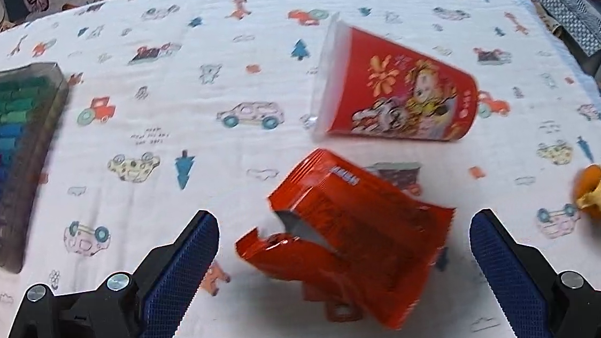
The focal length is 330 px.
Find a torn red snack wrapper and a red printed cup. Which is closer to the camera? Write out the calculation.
Torn red snack wrapper: at (348, 243), depth ≈ 18.0 cm
Red printed cup: at (397, 91), depth ≈ 21.0 cm
Compare the depths: 18.0 < 21.0
Answer: torn red snack wrapper
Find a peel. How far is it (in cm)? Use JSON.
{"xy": [592, 192], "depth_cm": 21.4}
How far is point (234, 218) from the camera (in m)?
0.206
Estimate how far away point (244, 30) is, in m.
0.335
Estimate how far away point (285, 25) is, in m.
0.347
